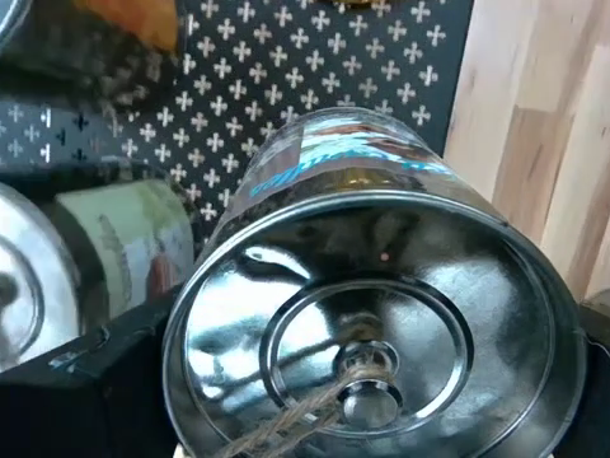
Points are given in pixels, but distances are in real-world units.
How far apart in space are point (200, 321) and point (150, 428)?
25 millimetres

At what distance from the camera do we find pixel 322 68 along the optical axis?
0.571ft

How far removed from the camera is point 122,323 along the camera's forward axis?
0.080 m

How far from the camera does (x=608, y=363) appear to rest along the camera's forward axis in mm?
69

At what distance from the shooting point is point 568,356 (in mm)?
72

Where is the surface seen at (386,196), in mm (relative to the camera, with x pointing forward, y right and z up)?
(62, 13, 5)

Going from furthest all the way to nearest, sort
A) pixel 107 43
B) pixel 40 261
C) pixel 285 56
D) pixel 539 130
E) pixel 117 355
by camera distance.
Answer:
pixel 539 130, pixel 285 56, pixel 107 43, pixel 40 261, pixel 117 355

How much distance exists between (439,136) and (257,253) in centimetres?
13.1

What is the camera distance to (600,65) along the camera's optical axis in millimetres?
281

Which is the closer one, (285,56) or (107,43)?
(107,43)

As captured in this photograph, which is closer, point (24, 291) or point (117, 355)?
point (117, 355)

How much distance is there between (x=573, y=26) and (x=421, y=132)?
7.87 inches

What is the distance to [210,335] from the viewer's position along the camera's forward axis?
0.241 ft

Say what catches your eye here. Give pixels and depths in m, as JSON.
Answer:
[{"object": "squat silvery round cup", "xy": [372, 317], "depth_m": 0.072}]

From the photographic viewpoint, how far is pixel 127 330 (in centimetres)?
7.7

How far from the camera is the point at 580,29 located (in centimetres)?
27.9

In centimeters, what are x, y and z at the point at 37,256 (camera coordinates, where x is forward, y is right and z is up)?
(10.8, -6.9, -0.7)

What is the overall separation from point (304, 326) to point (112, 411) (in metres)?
0.034
